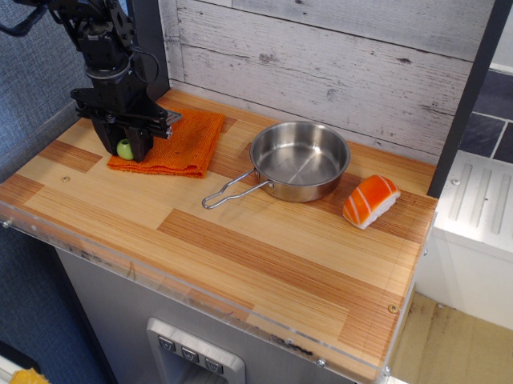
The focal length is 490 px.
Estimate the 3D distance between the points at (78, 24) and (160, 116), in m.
0.104
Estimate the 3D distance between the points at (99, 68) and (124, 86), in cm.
2.9
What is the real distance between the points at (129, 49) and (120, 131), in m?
0.116
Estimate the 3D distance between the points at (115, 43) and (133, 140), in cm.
10.2
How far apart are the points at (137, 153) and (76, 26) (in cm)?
13.5
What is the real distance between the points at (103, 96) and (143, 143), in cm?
5.9
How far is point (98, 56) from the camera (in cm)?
41.1
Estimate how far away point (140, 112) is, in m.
0.459
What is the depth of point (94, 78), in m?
0.421
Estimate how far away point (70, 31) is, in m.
0.398
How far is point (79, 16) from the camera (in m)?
0.367
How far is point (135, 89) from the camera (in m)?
0.462
